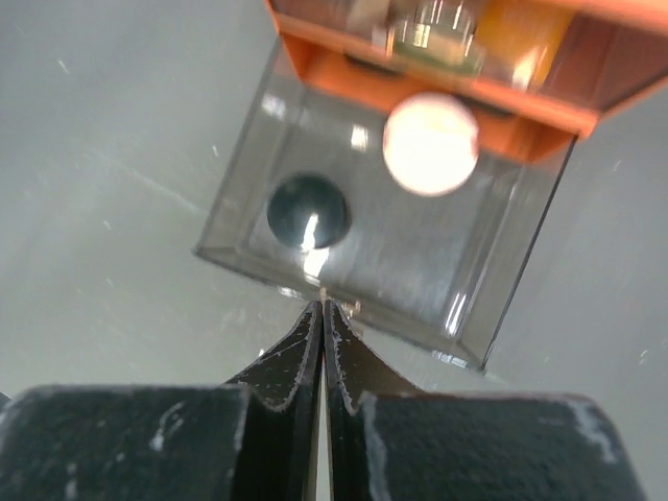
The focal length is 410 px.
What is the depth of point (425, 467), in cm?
3.0
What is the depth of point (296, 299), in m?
0.27
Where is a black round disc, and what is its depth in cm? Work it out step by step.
Location: (307, 213)
Edge pixels: (267, 218), (345, 205)
Apparent span = √((345 - 267)² + (218 - 205)²) = 79 px
Physical span ≈ 4.6 cm
Distance = focal length × physical span / apparent span = 410 × 4.6 / 79 = 23.9 cm
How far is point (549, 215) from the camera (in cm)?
26.0
